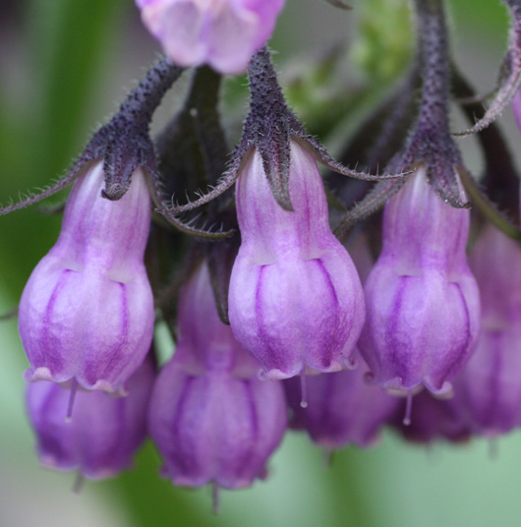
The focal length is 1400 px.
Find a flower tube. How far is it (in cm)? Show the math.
Location: (292, 274)
Edges: (292, 141), (304, 367)
Size in the image = √((304 − 292)² + (367 − 141)²) = 226 px
Real size ≈ 1.4 cm
Depth = focal length × real size ÷ size in the image = 1400 × 1.4 ÷ 226 = 8.7 cm
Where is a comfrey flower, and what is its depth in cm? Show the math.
Location: (100, 257)
Edges: (71, 395), (162, 59)
Size in the image = √((162 − 71)² + (395 − 59)²) = 348 px
Real size ≈ 2.2 cm
Depth = focal length × real size ÷ size in the image = 1400 × 2.2 ÷ 348 = 8.9 cm
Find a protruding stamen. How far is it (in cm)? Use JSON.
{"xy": [71, 400], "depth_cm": 9.0}
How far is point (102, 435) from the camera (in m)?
0.102
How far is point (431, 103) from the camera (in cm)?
9.7
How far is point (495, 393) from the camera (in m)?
0.105
